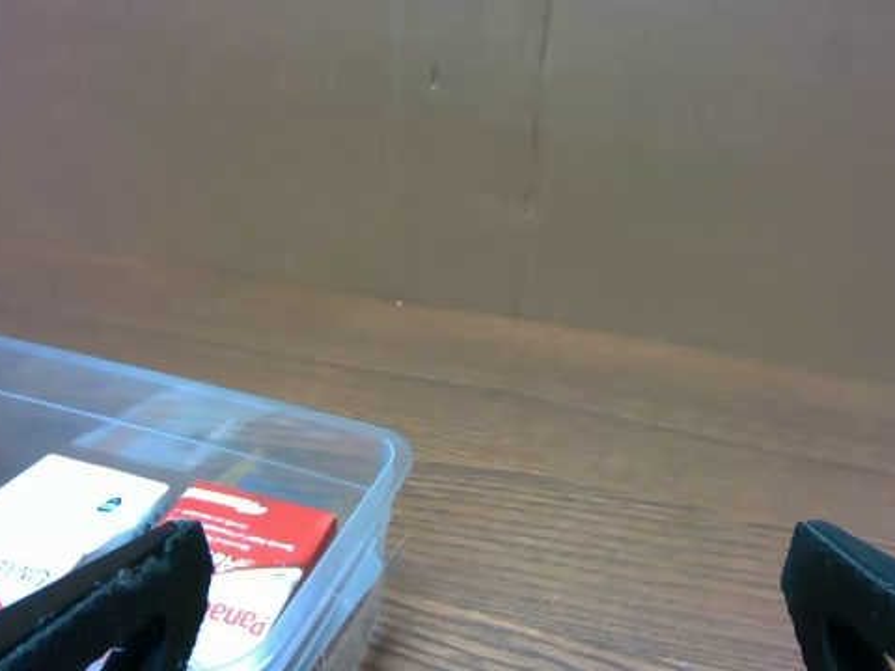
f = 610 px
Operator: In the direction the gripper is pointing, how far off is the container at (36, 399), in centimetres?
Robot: 21.6 centimetres.
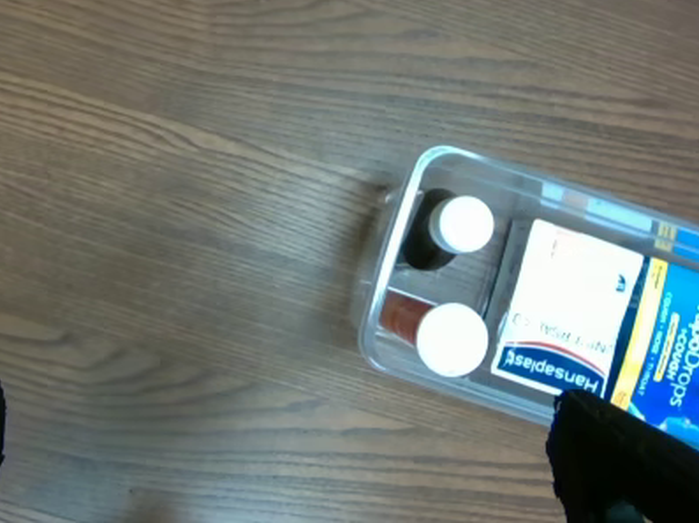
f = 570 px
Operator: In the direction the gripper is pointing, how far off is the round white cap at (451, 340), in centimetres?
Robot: 14.5 centimetres.
